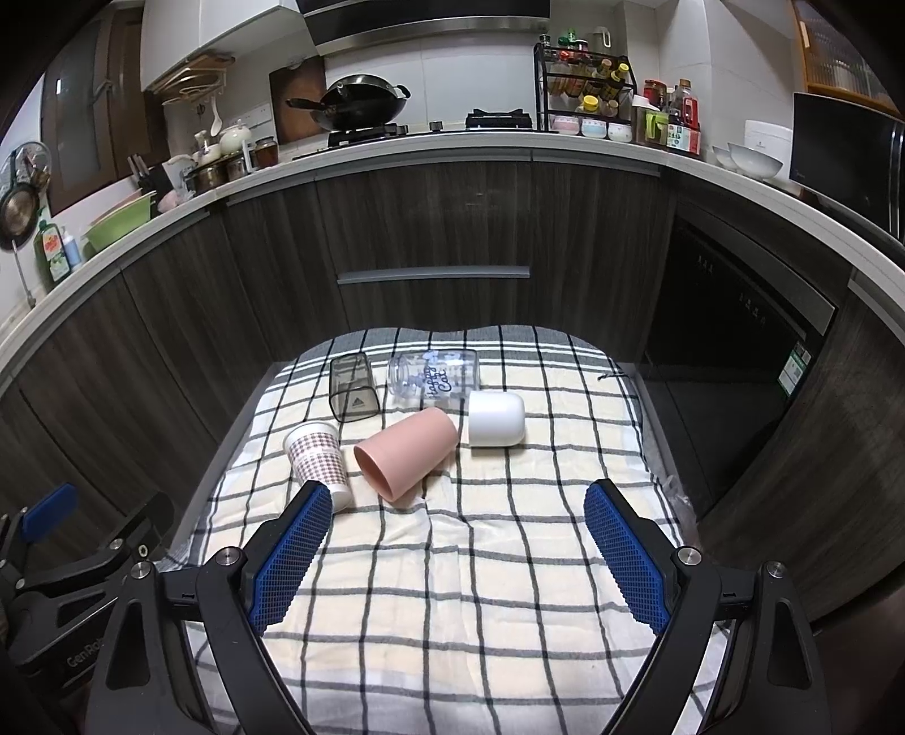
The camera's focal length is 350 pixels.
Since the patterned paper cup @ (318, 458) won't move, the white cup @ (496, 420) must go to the left in the image to meet it.
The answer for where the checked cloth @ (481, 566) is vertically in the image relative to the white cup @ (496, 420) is down.
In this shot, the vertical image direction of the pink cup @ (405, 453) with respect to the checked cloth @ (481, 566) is up.
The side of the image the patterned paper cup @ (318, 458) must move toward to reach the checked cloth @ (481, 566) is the right.
